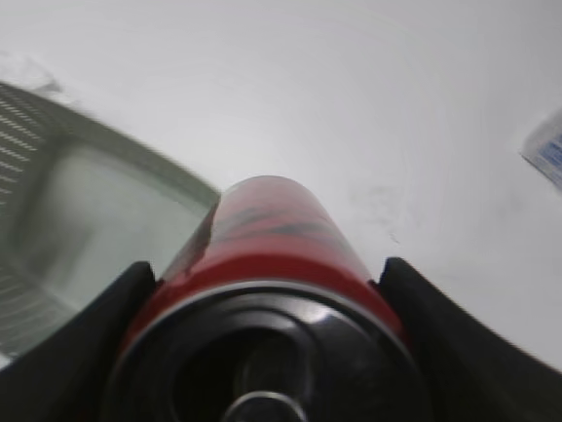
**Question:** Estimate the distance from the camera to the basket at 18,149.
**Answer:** Roughly 39.1 cm from the viewpoint.

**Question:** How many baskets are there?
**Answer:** There is one basket.

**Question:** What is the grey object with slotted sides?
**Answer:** It is a basket.

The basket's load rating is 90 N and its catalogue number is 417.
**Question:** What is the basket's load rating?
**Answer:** The basket's load rating is 90 N.

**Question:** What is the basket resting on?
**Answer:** The basket is resting on a white surface.

